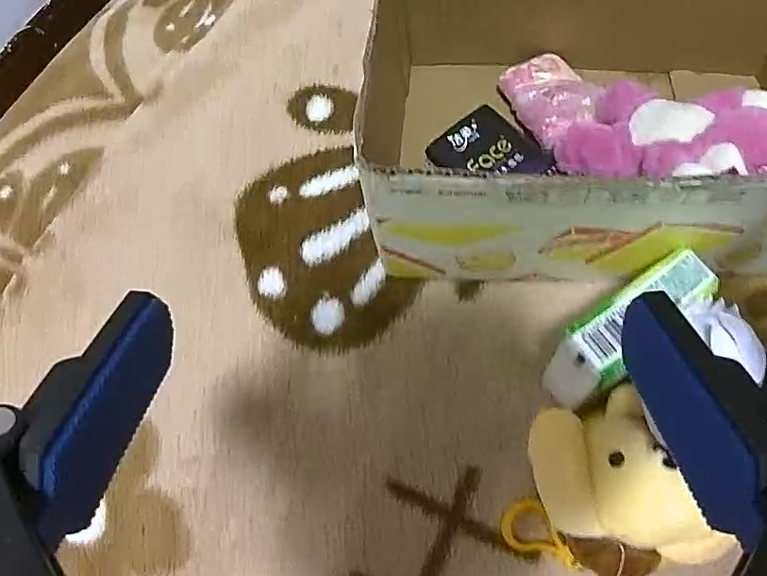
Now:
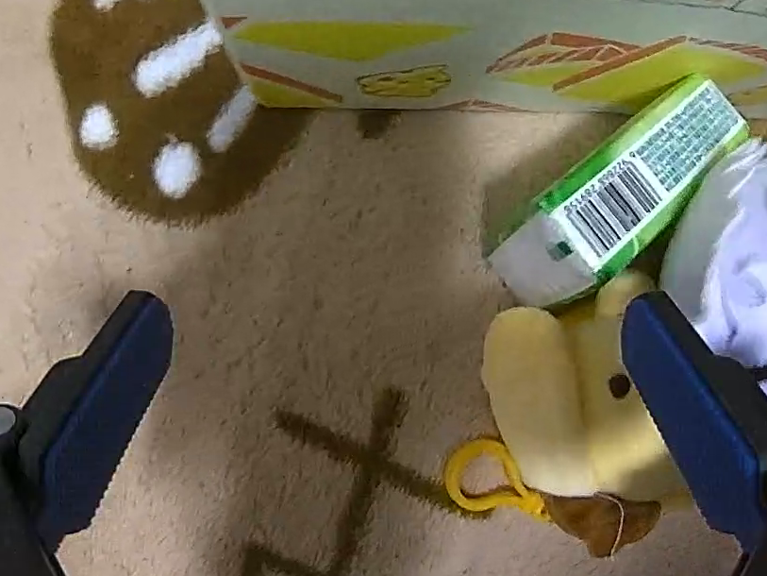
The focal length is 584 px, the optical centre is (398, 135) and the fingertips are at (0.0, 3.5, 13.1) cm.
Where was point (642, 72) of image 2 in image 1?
[644, 247]
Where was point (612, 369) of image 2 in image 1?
[612, 448]
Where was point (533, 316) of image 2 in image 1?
[562, 414]
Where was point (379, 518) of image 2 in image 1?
[454, 558]
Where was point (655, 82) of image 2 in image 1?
[654, 253]
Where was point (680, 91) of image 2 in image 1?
[668, 259]
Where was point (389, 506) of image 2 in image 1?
[462, 549]
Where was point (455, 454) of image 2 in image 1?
[509, 509]
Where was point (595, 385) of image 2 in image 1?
[601, 459]
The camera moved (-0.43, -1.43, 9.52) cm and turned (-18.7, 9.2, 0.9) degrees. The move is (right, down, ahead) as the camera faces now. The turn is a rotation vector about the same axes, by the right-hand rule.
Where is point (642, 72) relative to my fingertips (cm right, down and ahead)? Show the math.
Match in image 1: (644, 247)
Lens distortion: too large to triangulate
Depth ≈ 16.2 cm
Right of the camera ≈ 7.3 cm
Down from the camera ≈ -1.9 cm
Offset = (right, down, depth) − fingertips = (7.3, -1.9, 16.2) − (0.0, 3.5, 13.1) = (7.3, -5.4, 3.1) cm
Is that point where the fingertips would close? no
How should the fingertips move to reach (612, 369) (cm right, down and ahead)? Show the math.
Match in image 1: (612, 448)
Lens distortion: too large to triangulate
Depth ≈ 14.1 cm
Right of the camera ≈ 5.8 cm
Down from the camera ≈ 6.3 cm
Offset = (right, down, depth) − fingertips = (5.8, 6.3, 14.1) − (0.0, 3.5, 13.1) = (5.8, 2.8, 1.0) cm
Is that point where the fingertips would close? no
